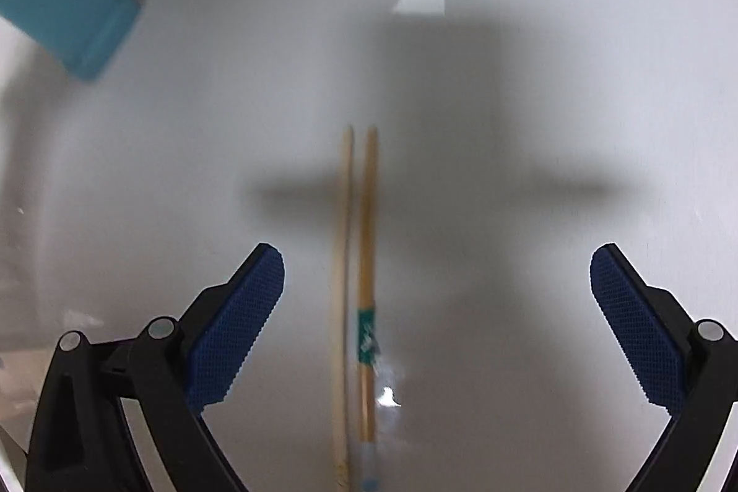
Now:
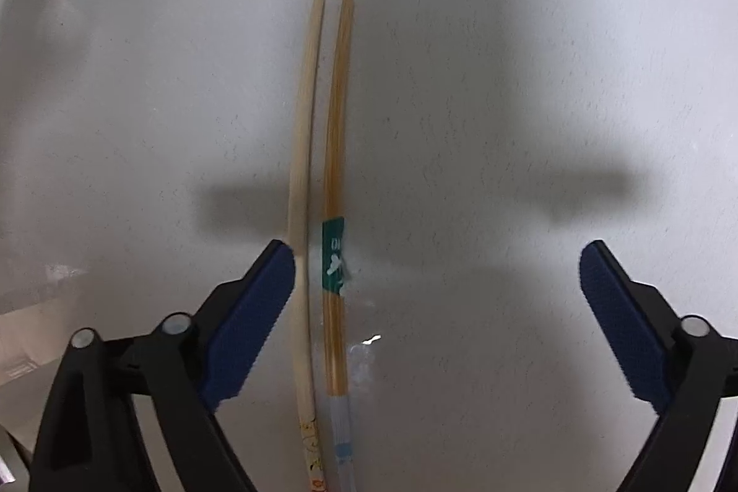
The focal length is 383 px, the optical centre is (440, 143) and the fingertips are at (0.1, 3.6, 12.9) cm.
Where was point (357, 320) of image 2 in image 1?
[386, 384]
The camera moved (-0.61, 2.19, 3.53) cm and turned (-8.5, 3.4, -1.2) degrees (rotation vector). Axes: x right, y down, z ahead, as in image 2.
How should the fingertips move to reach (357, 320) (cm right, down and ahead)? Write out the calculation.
Same point in image 1: (386, 384)
Lens distortion: too large to triangulate
Estimated depth ≈ 13.3 cm
Right of the camera ≈ -3.2 cm
Down from the camera ≈ 6.8 cm
From the fingertips = (right, down, depth) - fingertips = (-3.2, 6.8, 13.3) - (0.1, 3.6, 12.9) = (-3.3, 3.2, 0.4) cm
Between the fingers? no
